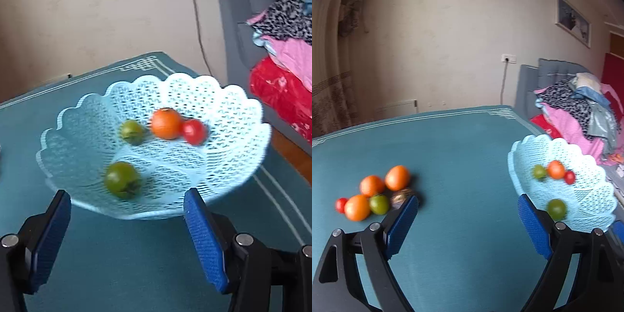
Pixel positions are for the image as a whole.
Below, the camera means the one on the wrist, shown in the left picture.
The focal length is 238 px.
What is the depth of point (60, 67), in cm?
143.5
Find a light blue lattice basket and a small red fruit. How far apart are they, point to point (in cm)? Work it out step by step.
Light blue lattice basket: at (226, 110), depth ≈ 24.8 cm
Small red fruit: at (194, 131), depth ≈ 24.7 cm
Offset across the image ≈ 4.6 cm
Depth offset = 24.8 - 24.7 = 0.1 cm
Total distance = √(offset across the image² + depth offset²) = √(4.6² + 0.1²) = 4.6 cm
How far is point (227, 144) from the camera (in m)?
0.229
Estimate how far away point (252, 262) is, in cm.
6.0
